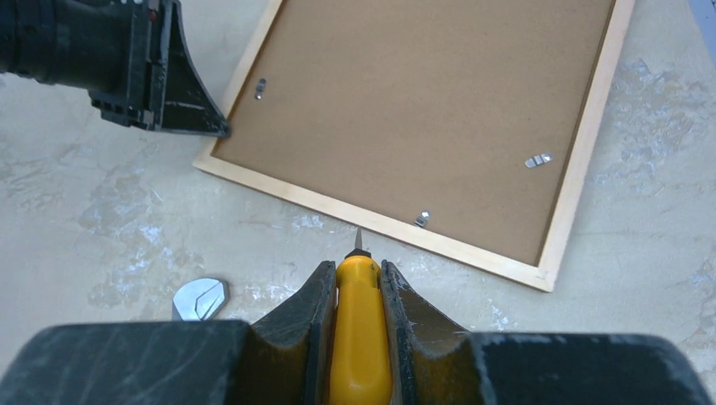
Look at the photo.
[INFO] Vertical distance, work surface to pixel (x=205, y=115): 0.043 m
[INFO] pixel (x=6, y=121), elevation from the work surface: 0.000 m
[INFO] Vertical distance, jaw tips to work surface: 0.172 m
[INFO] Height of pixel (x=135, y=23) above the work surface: 0.132 m
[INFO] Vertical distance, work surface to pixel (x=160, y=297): 0.000 m
